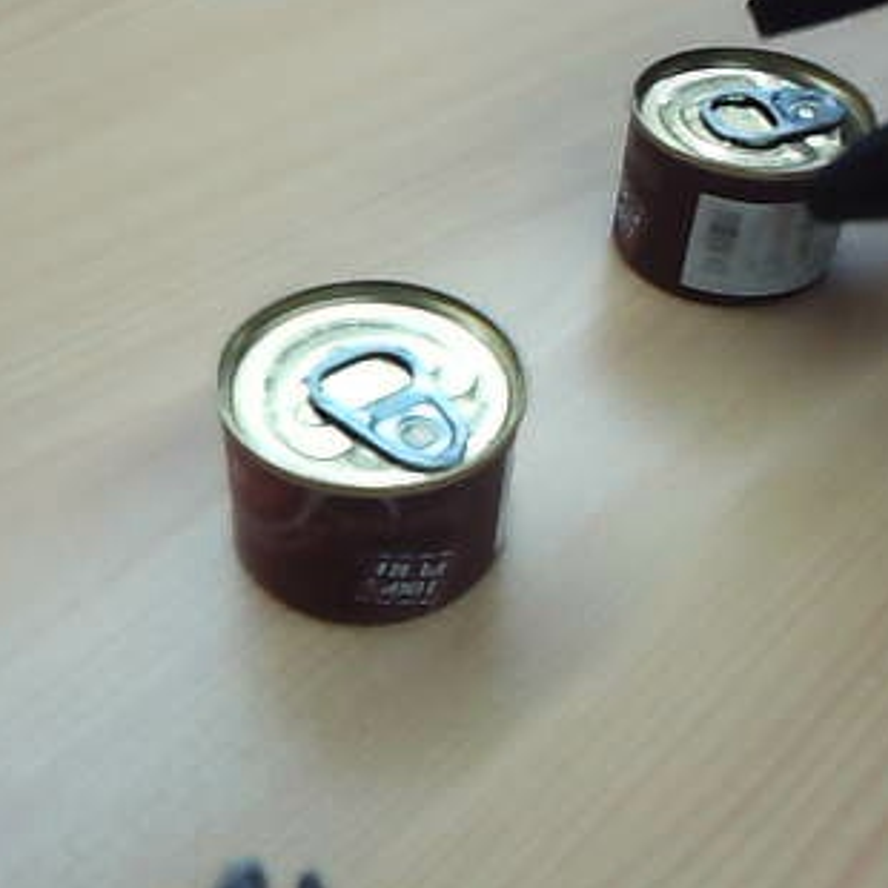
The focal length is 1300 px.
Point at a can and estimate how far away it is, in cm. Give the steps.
Pixel: (368, 391)
Edges: (372, 282), (372, 620)
Apparent span = 620 - 282 = 338 px
Physical span: about 6.3 cm
Distance = focal length * physical span / apparent span = 1300 * 6.3 / 338 = 24.2 cm
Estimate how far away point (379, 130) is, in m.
0.364
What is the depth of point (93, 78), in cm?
38.1
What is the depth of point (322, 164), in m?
0.350
